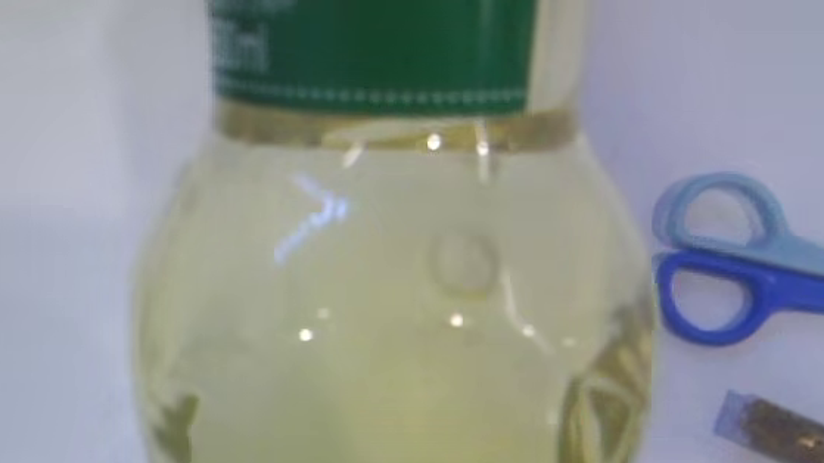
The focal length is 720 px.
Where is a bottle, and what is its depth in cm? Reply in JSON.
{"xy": [392, 155], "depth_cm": 25.4}
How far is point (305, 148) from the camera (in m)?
0.256
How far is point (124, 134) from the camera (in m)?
0.243
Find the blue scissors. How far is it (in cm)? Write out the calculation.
Position in the image: (783, 272)
Edges: (726, 173), (760, 326)
Apparent span = sqrt((760 - 726)**2 + (326 - 173)**2) = 157 px
Actual span ~ 5.0 cm
Depth = focal length * actual span / apparent span = 720 * 5.0 / 157 = 22.9 cm
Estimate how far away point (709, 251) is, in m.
0.226
